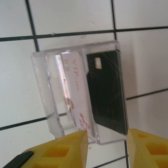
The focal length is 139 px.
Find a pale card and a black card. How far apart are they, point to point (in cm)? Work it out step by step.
Pale card: pixel (77, 95), depth ~ 14.5 cm
Black card: pixel (106, 95), depth ~ 14.6 cm
Difference in the image plane ~ 3.1 cm
Depth difference = 14.6 - 14.5 = 0.1 cm
Distance = sqrt(difference in the image plane**2 + depth difference**2) = sqrt(3.1**2 + 0.1**2) = 3.1 cm
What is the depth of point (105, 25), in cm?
18.1
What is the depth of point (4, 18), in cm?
14.5
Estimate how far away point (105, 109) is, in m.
0.153
